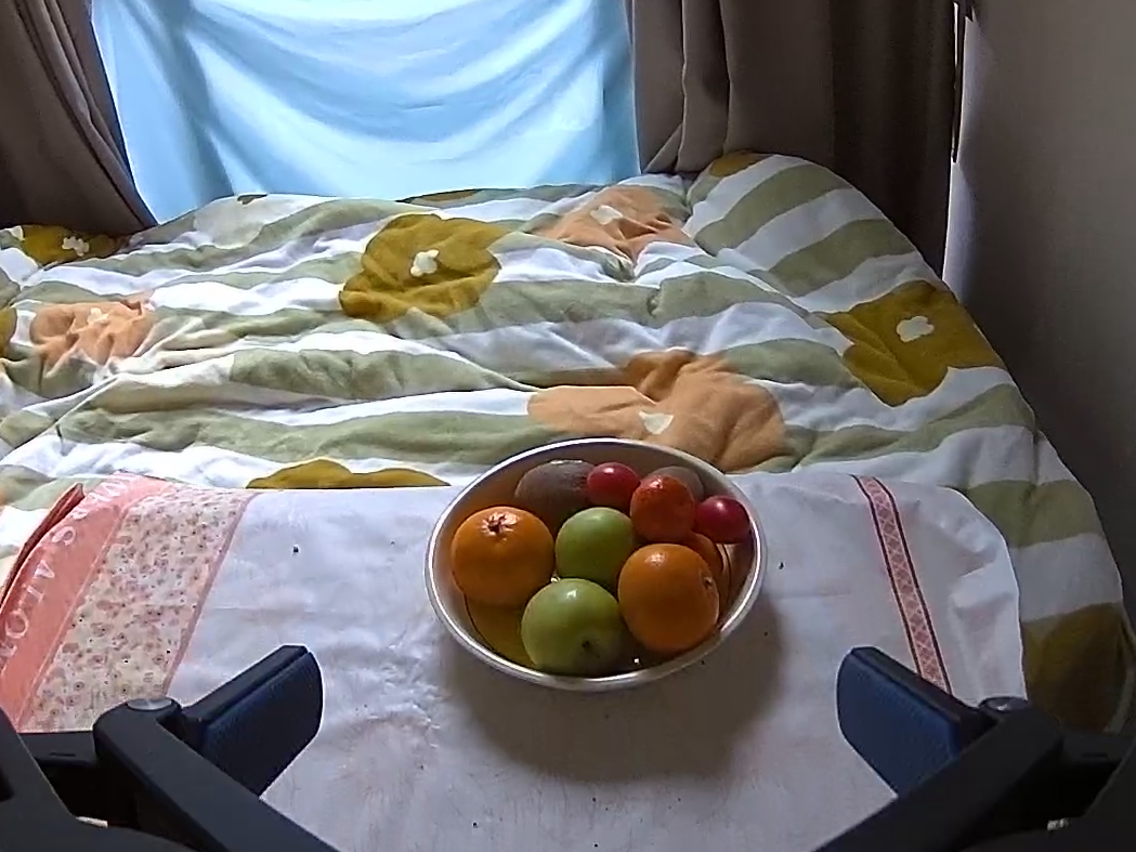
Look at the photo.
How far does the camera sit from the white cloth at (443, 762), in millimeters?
about 406 millimeters
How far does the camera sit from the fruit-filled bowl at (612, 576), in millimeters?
about 447 millimeters
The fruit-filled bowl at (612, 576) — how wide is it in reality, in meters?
about 0.197 meters
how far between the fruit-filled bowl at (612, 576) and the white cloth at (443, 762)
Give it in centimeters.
about 13.9 centimeters
